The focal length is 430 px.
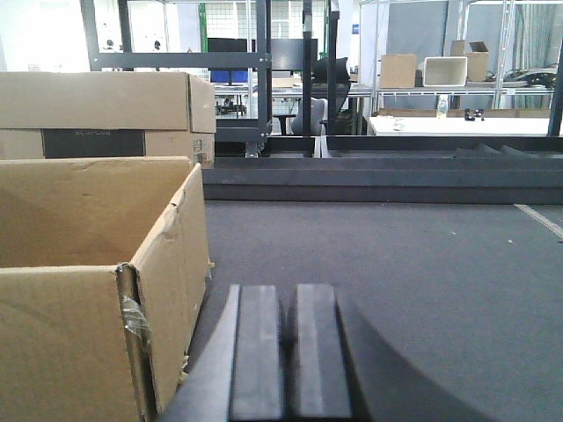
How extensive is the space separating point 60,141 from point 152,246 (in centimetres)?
89.6

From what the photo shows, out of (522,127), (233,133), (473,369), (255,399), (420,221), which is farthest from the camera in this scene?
(522,127)

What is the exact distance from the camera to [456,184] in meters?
0.990

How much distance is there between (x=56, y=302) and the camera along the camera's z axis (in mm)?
300

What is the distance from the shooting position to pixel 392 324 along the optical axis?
56.1 cm

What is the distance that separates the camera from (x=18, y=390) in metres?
0.319

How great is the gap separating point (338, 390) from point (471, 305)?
1.953ft

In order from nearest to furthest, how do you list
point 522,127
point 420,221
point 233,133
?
point 420,221 → point 233,133 → point 522,127

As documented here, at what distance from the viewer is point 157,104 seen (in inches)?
40.23

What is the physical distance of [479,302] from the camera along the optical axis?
606 mm

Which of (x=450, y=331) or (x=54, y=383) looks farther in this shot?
(x=450, y=331)

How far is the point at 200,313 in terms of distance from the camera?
59.3 centimetres

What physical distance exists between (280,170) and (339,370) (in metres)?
0.930

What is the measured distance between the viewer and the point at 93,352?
313 mm

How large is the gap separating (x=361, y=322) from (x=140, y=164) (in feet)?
1.760

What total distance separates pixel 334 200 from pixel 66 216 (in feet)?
1.968

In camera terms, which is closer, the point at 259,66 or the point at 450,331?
the point at 450,331

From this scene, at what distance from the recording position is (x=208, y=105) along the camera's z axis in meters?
1.159

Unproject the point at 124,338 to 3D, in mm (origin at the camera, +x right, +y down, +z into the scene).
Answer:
(-112, 101, 312)

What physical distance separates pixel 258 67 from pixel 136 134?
0.817 m

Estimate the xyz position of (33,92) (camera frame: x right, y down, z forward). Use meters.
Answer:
(-0.594, -0.249, 1.051)

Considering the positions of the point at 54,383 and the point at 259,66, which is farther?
the point at 259,66

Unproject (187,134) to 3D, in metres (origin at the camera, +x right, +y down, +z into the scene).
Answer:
(-0.225, -0.149, 1.044)
